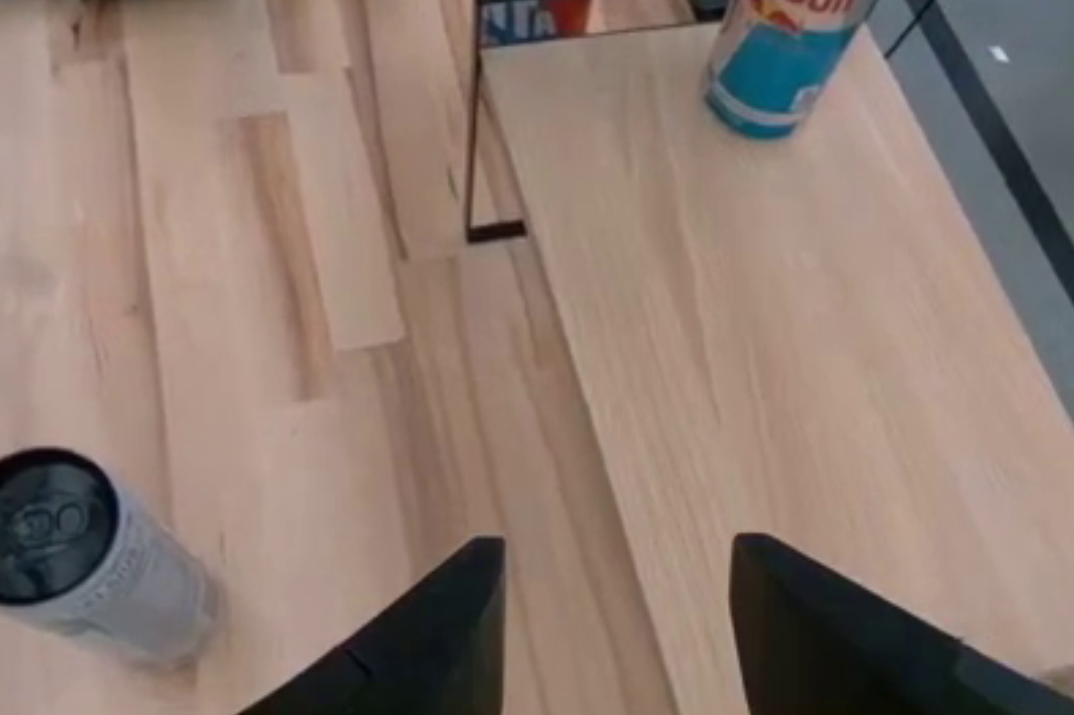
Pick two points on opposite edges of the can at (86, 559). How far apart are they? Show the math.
True size ≈ 5.1 cm
Edges: (52, 629), (121, 491)
Size in the image = √((121 - 52)² + (629 - 491)²) = 154 px
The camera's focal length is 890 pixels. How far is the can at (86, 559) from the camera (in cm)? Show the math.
Distance from the camera = focal length × true size / size in the image = 890 × 5.1 / 154 = 29.5 cm
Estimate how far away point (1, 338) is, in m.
0.480
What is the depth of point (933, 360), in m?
0.367
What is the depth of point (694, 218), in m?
0.382
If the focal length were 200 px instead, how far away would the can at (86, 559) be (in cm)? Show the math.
Distance from the camera = focal length × true size / size in the image = 200 × 5.1 / 154 = 6.6 cm
